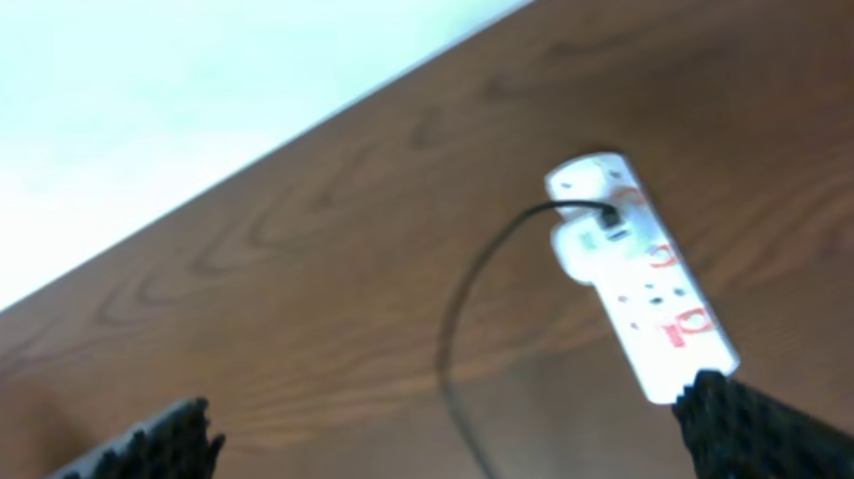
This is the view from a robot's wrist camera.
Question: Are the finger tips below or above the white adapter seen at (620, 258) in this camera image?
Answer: below

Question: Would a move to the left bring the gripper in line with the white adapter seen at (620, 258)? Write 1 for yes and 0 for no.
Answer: 0

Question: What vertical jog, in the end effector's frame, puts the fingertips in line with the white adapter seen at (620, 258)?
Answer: 0.083 meters down

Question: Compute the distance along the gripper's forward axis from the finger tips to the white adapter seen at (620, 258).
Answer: 0.249 meters

